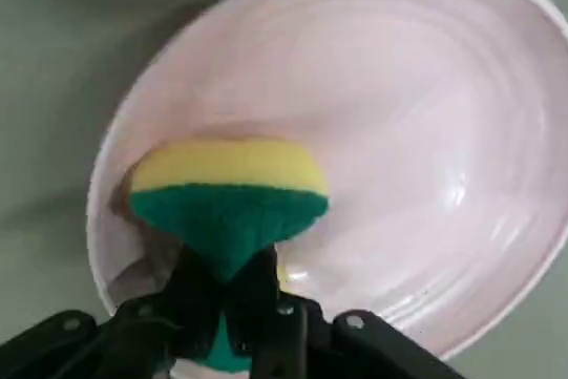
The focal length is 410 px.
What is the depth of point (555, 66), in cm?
14.7
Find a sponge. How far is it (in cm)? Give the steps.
Pixel: (232, 196)
Endpoints: (166, 231), (297, 145)
Apparent size = √((297 − 166)² + (231 − 145)²) = 157 px
True size ≈ 5.6 cm
Depth = focal length × true size ÷ apparent size = 410 × 5.6 ÷ 157 = 14.6 cm
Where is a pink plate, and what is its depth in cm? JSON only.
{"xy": [418, 65], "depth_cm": 15.6}
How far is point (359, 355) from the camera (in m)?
0.09
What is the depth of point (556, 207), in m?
0.17
